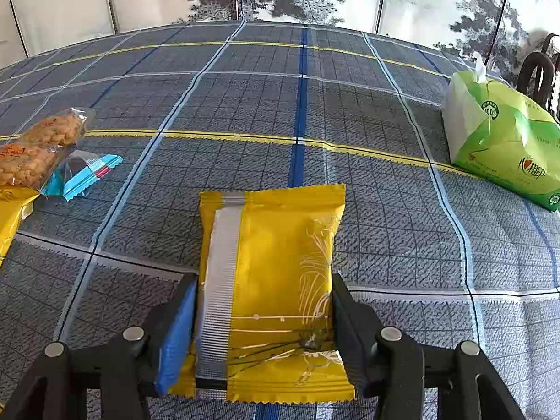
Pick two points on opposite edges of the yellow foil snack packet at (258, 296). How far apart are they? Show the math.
True size ≈ 4.9 cm
Edges: (199, 299), (330, 293)
Size in pixels = √((330 − 199)² + (299 − 293)²) = 131 px
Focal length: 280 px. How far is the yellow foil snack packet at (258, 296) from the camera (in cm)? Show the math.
Distance = focal length × true size ÷ size in pixels = 280 × 4.9 ÷ 131 = 10.5 cm
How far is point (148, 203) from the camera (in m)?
0.158
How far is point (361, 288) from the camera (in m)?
0.123
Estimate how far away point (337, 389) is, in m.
0.085
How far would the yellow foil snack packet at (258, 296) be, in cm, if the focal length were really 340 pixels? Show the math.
Distance = focal length × true size ÷ size in pixels = 340 × 4.9 ÷ 131 = 12.7 cm
